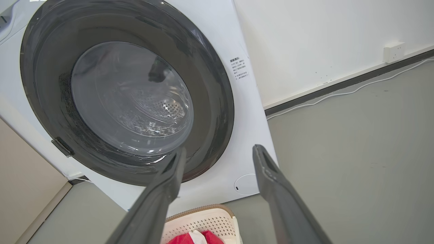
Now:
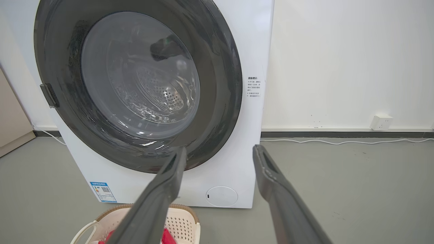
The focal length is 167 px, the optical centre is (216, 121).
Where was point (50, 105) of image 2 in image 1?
[66, 155]
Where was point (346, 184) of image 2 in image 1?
[375, 129]
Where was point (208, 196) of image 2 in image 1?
[237, 188]
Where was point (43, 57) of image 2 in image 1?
[43, 116]
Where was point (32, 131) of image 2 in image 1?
[68, 182]
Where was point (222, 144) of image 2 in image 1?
[229, 134]
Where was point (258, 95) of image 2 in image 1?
[247, 74]
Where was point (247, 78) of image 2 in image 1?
[229, 62]
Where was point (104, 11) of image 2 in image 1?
[75, 53]
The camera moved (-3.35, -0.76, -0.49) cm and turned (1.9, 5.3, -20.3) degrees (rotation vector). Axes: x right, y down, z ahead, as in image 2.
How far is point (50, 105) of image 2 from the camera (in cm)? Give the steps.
In image 1: (66, 155)
Lens distortion: too large to triangulate
Depth ≈ 41.0 cm
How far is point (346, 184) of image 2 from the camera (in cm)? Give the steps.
In image 1: (375, 129)
Lens distortion: too large to triangulate
Depth ≈ 65.3 cm
